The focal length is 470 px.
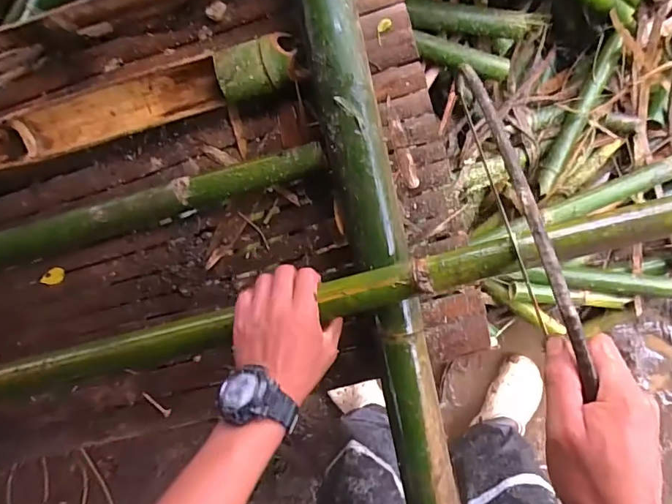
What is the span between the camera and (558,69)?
1.004 meters

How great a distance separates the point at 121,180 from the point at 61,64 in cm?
16.7

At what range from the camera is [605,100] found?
905mm

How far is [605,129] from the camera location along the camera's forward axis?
0.920 metres

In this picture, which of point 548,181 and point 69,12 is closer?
point 69,12

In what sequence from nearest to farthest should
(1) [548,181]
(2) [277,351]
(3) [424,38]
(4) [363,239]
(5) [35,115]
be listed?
1. (2) [277,351]
2. (4) [363,239]
3. (5) [35,115]
4. (3) [424,38]
5. (1) [548,181]

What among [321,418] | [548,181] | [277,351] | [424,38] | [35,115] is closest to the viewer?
[277,351]

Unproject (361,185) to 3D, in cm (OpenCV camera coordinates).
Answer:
(2.7, -6.9, 47.8)

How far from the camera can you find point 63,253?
1.933 ft

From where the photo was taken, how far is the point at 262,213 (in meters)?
0.573

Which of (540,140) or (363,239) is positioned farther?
(540,140)

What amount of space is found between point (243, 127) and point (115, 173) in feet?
0.574

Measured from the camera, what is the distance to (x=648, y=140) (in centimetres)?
93.4

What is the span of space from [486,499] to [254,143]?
735mm

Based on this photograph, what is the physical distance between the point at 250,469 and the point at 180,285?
0.891 ft

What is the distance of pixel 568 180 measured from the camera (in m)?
0.933

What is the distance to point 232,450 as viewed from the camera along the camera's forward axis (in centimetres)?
38.4

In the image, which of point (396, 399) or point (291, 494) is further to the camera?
point (291, 494)

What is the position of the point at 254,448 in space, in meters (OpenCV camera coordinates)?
(-0.066, 0.161, 0.391)

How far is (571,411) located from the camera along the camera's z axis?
29.6 centimetres

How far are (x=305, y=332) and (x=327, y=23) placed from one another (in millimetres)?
305

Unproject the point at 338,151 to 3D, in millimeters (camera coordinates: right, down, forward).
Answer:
(4, -105, 482)

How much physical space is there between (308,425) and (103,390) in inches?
26.19
